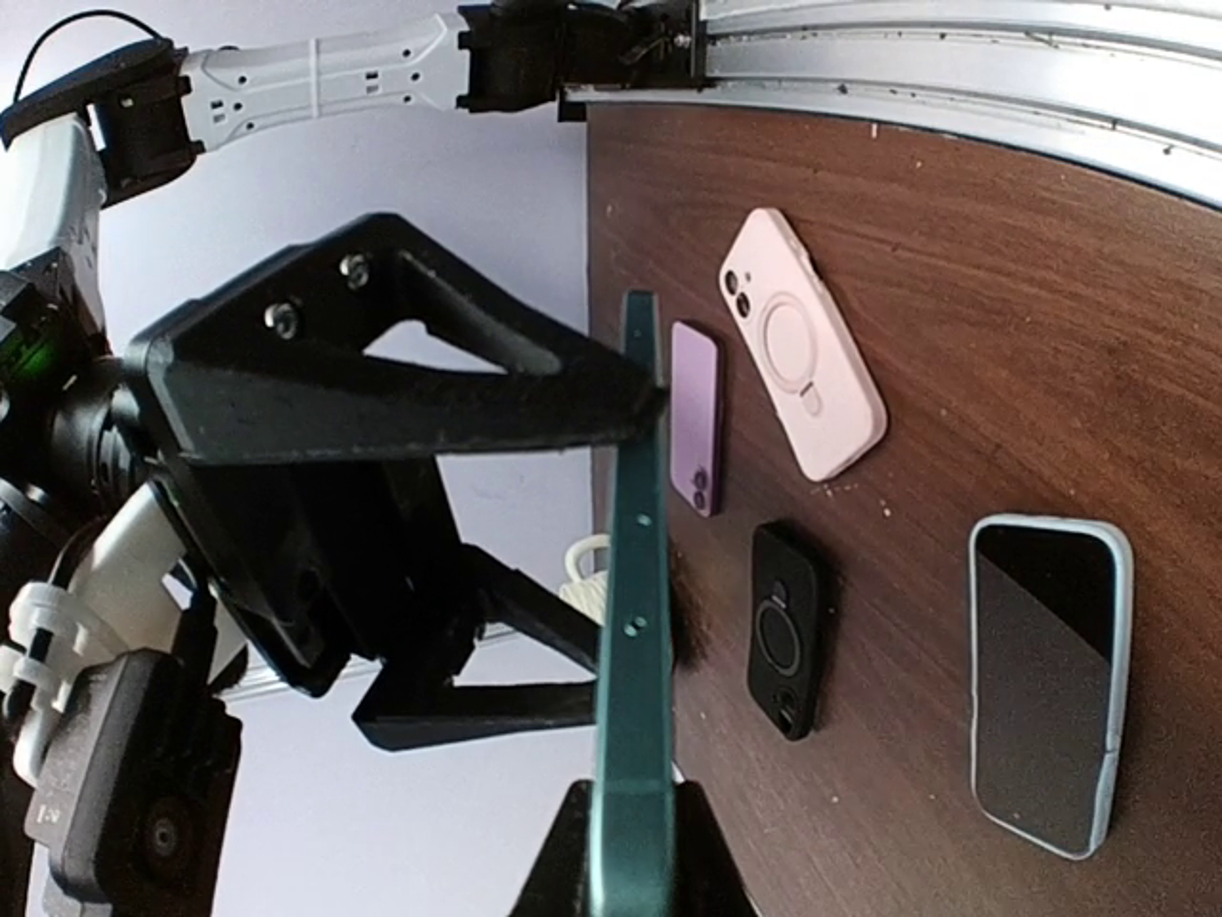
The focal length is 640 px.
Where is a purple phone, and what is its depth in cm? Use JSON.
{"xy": [694, 352], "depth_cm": 46.8}
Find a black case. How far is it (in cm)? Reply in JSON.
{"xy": [791, 581], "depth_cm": 39.4}
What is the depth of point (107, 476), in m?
0.141
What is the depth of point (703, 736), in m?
0.626
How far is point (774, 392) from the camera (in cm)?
37.1
